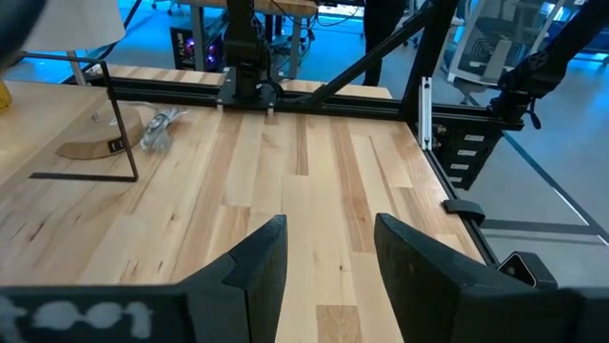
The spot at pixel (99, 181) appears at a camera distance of 454 millimetres.
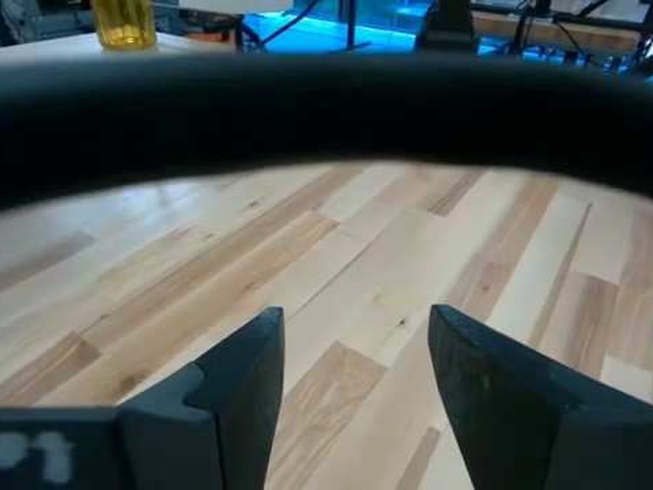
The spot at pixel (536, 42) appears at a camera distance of 1716 millimetres.
